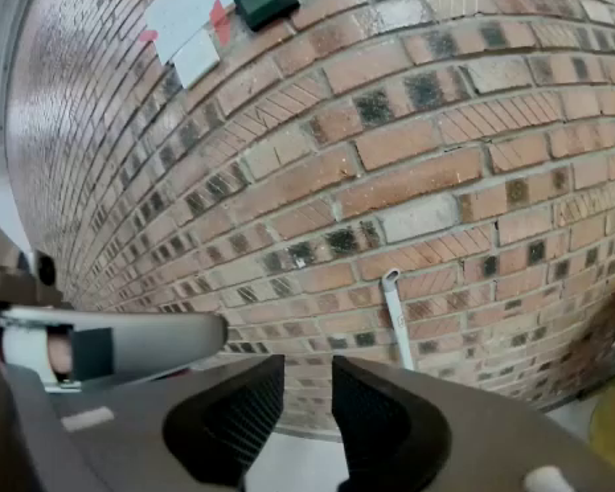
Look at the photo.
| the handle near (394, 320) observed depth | 0.35m |
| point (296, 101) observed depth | 0.27m |
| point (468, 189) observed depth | 0.25m |
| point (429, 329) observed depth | 0.36m |
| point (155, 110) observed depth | 0.33m |
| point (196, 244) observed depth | 0.44m |
